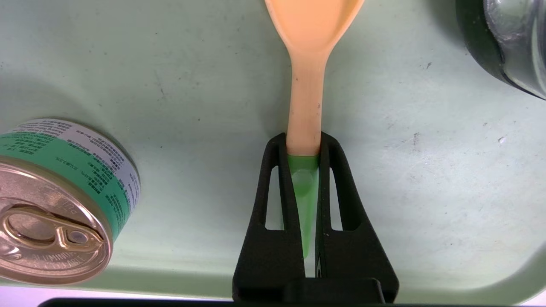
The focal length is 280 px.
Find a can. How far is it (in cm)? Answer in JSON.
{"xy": [71, 181], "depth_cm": 9.1}
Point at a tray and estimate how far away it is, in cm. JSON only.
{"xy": [164, 70], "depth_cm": 10.2}
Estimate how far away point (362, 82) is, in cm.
10.4
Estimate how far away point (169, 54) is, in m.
0.099
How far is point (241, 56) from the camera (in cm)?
9.9
